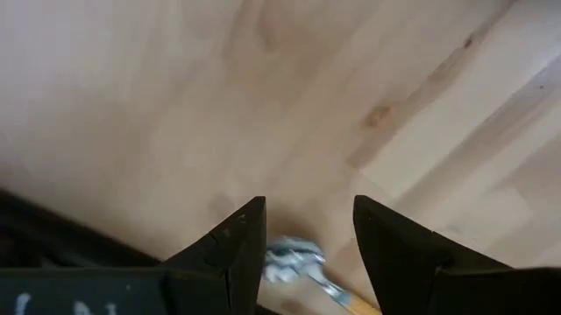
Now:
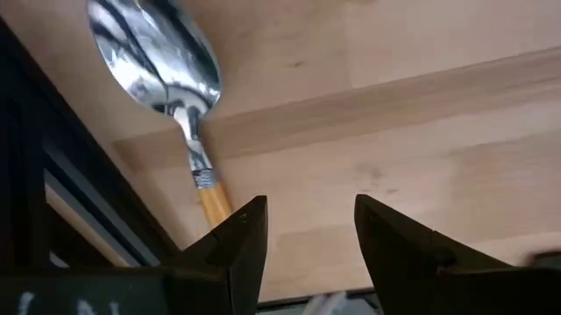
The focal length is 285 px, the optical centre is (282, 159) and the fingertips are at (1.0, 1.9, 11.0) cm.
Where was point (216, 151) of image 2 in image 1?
[338, 277]
